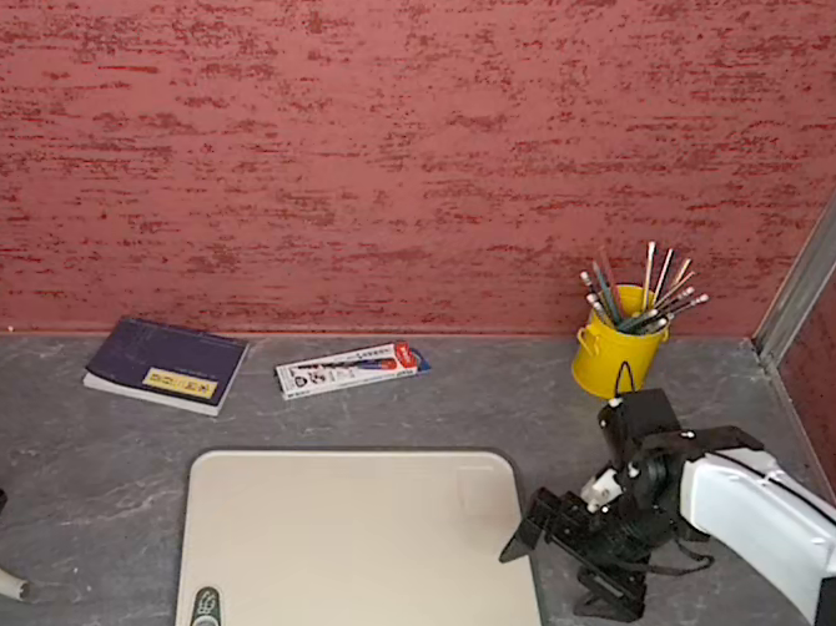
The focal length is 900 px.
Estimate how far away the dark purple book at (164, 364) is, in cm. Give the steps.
Edge pixels: (98, 348), (231, 381)
True span ≈ 18.9 cm
Span in pixels = √((231 − 98)² + (381 − 348)²) = 137 px
Distance = focal length × true span ÷ span in pixels = 900 × 18.9 ÷ 137 = 124.2 cm
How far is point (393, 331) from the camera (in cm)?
126.8
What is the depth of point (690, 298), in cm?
106.7
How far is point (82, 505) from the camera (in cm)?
106.3
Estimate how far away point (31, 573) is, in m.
1.00
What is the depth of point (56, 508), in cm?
105.7
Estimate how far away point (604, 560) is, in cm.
81.6
